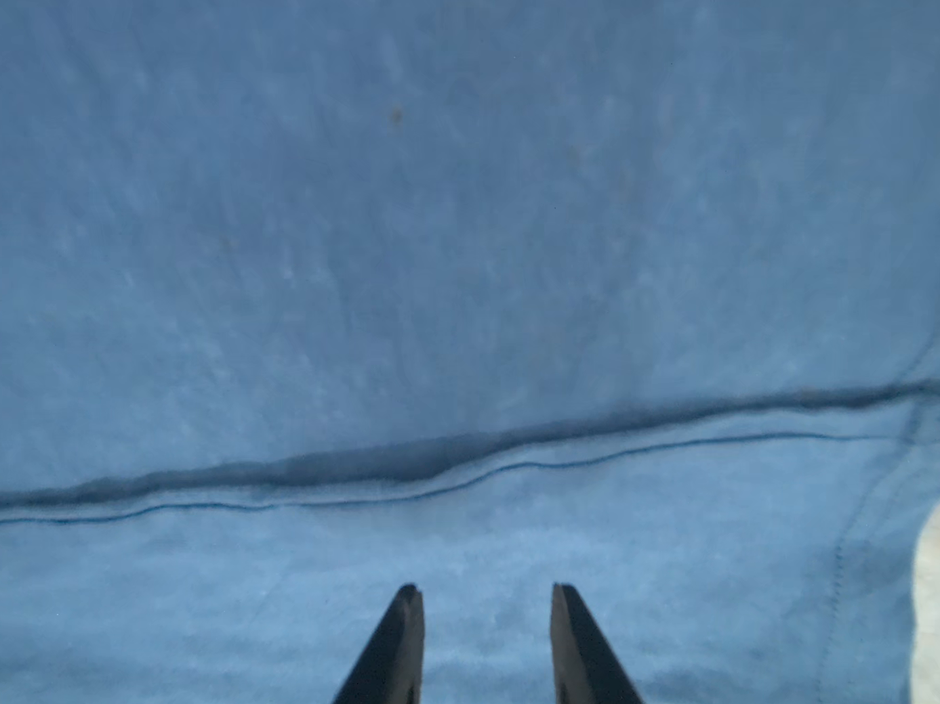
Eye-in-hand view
**Which side of the image has the stitched hem at pixel x=838, y=610 in it, left or right?
A) right B) left**
A) right

**Making a two-panel strip of the raised ridge at pixel x=492, y=445 and the stitched hem at pixel x=838, y=610 arranged as they are in the photo, which panel goes on the left, the raised ridge at pixel x=492, y=445 or the stitched hem at pixel x=838, y=610?
A) the stitched hem B) the raised ridge**
B) the raised ridge

